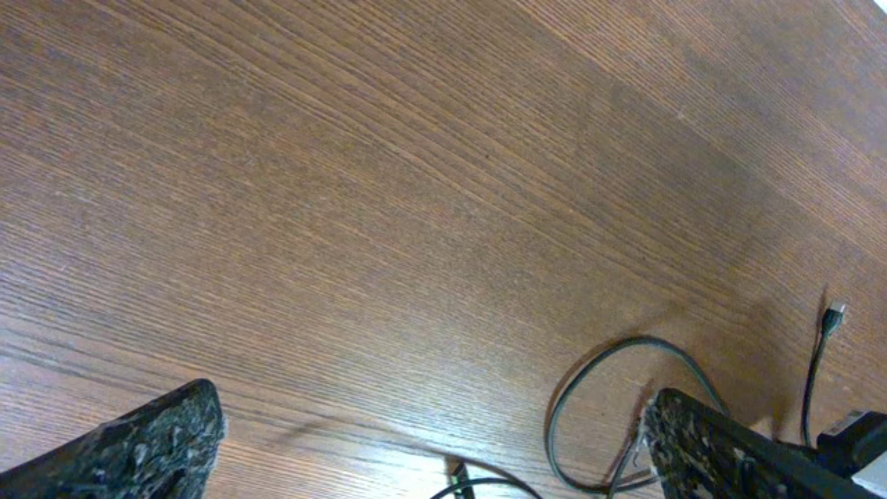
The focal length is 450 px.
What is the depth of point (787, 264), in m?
0.334
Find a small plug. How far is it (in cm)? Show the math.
Location: (833, 318)
Opposite edges: (823, 336), (841, 301)
Apparent size = √((841 − 823)² + (336 − 301)²) = 39 px
Physical size ≈ 3.2 cm
Depth = focal length × physical size ÷ apparent size = 450 × 3.2 ÷ 39 = 36.9 cm
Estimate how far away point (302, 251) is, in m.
0.234
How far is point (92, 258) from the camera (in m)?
0.208
